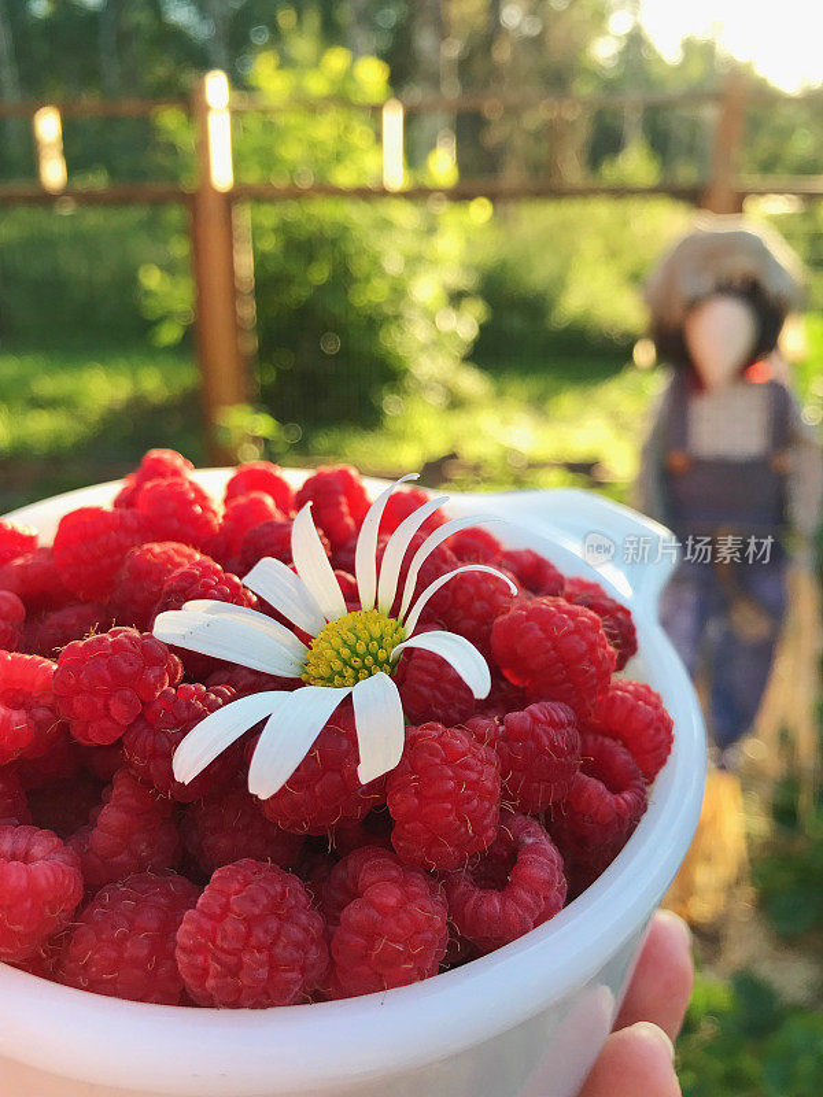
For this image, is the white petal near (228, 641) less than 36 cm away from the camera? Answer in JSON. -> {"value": true}
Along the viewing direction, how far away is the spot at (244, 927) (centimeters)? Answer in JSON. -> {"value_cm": 18.3}
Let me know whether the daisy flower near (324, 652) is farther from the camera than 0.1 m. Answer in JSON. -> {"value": true}
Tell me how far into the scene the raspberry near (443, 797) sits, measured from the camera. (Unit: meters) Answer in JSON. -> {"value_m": 0.189}
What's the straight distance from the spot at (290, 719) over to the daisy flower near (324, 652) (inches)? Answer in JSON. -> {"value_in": 0.6}
